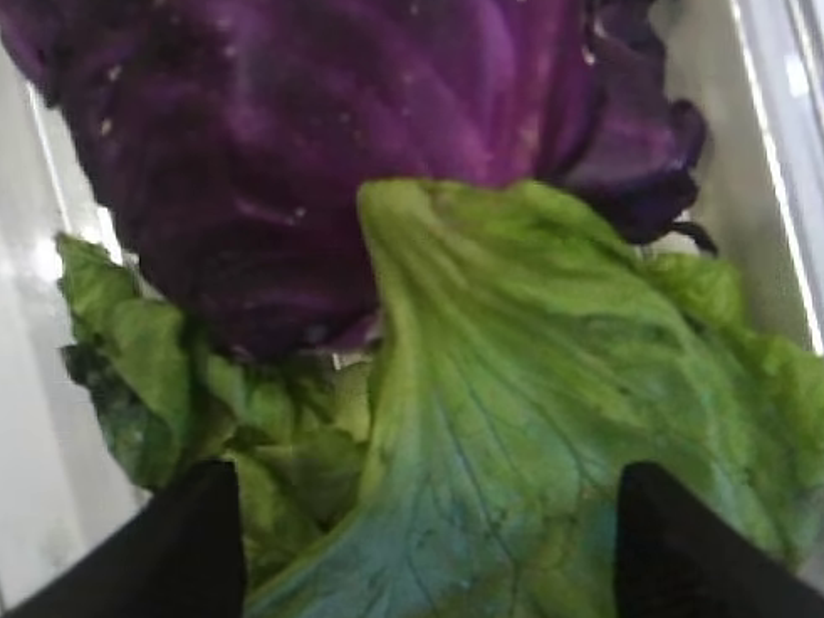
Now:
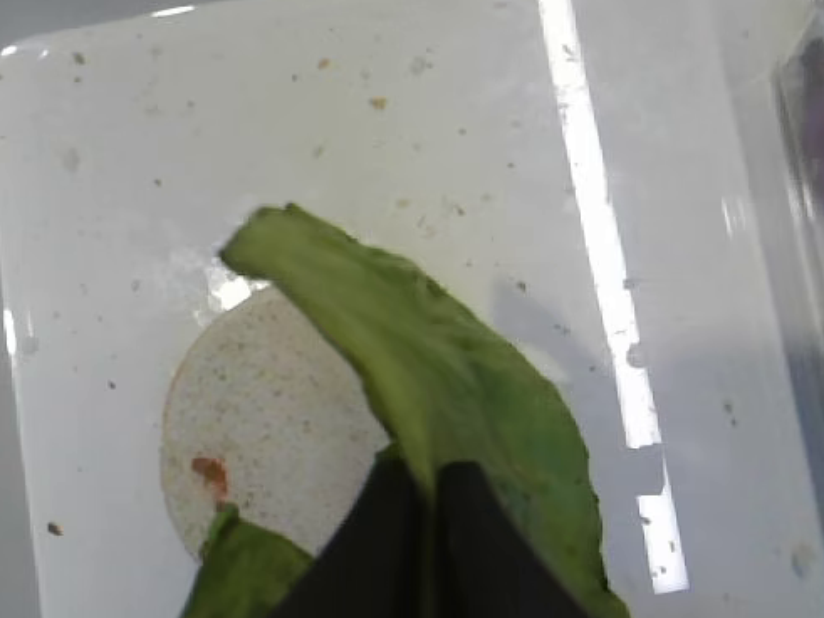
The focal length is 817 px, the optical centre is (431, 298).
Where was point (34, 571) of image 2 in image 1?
out of view
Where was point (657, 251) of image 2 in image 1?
out of view
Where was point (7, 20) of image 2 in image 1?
out of view
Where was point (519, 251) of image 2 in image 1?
out of view
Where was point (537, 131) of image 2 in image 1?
out of view
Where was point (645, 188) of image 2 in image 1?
out of view
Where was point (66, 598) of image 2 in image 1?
out of view
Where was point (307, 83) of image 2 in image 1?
out of view
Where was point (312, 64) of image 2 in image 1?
out of view
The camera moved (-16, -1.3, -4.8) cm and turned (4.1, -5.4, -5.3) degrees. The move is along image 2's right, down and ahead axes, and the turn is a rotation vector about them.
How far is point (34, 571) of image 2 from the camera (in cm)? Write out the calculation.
Match in image 1: out of view, so can't triangulate
Depth ≈ 22.8 cm
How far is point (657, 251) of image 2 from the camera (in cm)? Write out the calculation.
Match in image 1: out of view, so can't triangulate
Depth ≈ 22.2 cm
